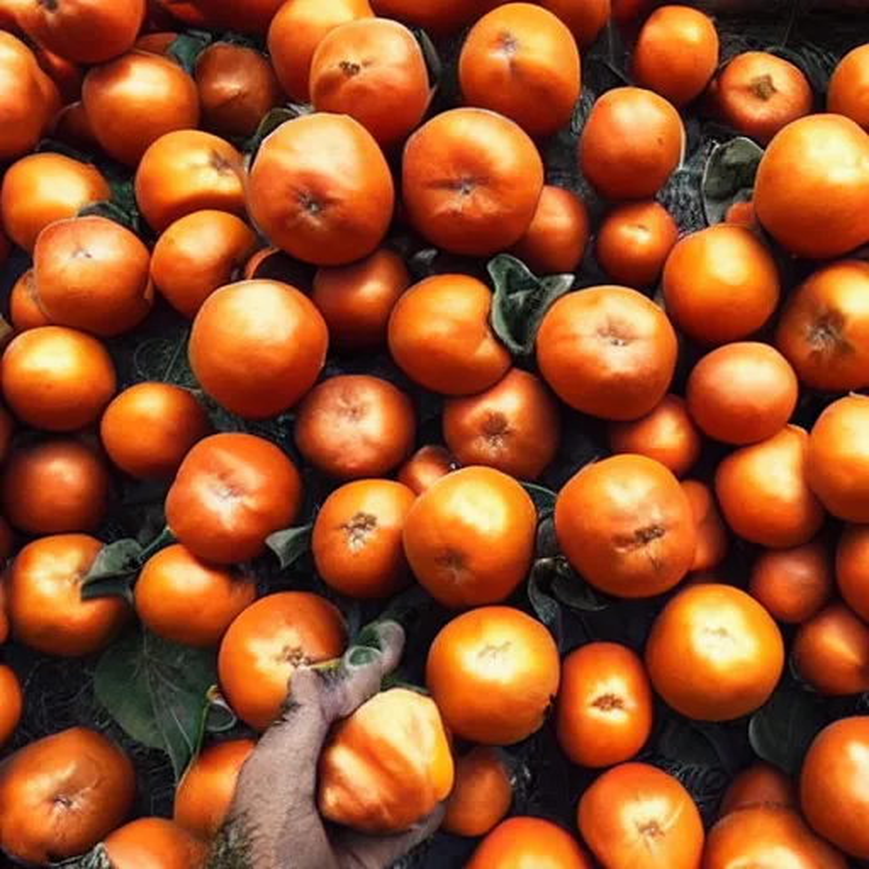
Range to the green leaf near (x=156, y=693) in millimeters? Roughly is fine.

828 mm

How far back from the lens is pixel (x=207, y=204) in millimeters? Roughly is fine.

878 mm

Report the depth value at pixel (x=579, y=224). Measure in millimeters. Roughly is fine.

842 mm

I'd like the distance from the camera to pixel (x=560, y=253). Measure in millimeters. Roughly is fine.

839 mm

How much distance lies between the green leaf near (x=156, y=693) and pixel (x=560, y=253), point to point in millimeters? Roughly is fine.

311 mm

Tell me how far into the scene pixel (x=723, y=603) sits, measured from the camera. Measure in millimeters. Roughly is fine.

747 mm

